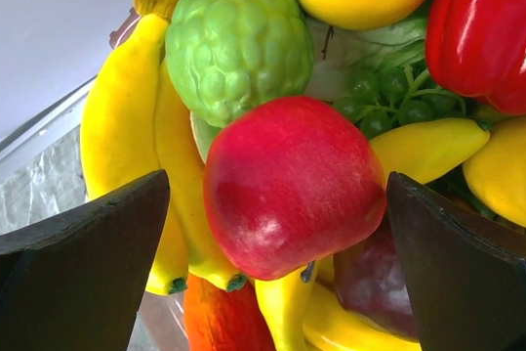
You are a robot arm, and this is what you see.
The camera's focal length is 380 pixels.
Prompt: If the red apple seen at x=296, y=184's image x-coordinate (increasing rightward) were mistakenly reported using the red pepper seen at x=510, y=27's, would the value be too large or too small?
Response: too large

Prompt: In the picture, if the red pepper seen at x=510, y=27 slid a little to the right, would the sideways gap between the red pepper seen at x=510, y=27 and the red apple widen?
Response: yes

